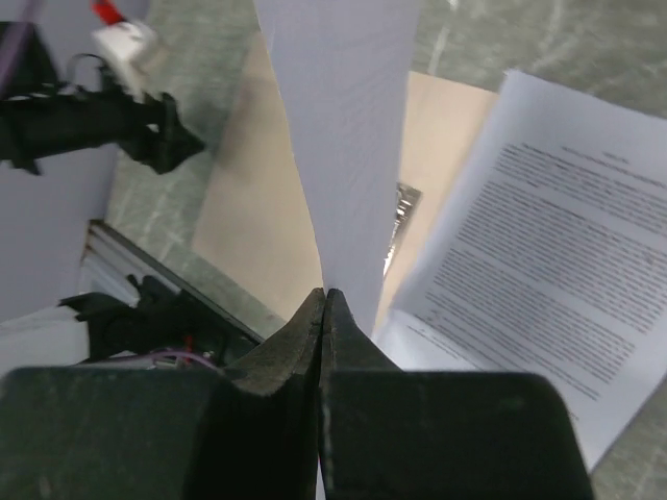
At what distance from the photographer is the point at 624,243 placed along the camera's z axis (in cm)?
31.1

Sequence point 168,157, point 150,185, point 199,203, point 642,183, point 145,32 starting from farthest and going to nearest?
point 150,185 > point 199,203 > point 168,157 > point 145,32 > point 642,183

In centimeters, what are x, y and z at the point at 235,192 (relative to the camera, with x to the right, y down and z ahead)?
(-14.1, -7.3, 53.9)

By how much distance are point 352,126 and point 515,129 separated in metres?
0.26

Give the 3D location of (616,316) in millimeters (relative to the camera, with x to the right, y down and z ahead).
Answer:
(213, 53, 315)

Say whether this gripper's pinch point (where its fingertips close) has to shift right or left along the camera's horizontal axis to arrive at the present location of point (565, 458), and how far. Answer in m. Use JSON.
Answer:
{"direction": "right", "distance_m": 0.022}

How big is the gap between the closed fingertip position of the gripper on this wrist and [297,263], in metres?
0.34

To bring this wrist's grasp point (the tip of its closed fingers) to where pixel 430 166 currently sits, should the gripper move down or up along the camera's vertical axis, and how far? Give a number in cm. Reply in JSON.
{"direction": "up", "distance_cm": 9.7}

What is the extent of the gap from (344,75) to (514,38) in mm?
291

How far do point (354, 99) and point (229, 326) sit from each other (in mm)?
454

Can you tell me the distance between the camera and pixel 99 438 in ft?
0.10

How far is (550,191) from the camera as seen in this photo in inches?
13.31

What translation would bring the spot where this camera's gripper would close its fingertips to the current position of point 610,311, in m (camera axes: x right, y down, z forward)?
(0.215, 0.032, 0.168)

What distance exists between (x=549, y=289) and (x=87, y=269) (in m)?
0.76

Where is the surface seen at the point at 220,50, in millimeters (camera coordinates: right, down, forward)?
(-164, -267, 551)

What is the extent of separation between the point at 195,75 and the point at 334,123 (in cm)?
53.1

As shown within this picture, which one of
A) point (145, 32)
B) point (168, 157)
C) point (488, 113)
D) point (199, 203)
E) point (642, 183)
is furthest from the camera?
point (199, 203)

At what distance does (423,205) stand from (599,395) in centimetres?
21.5

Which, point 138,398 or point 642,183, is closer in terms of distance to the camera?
point 138,398

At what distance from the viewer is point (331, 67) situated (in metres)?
0.13

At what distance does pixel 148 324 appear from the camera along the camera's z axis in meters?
0.53

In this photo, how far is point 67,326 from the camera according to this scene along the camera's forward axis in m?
0.45

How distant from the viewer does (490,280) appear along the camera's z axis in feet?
1.20

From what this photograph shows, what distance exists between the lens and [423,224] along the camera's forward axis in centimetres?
39.9

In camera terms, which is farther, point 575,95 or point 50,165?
point 50,165

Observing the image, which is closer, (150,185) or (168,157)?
(168,157)

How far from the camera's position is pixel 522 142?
1.145ft
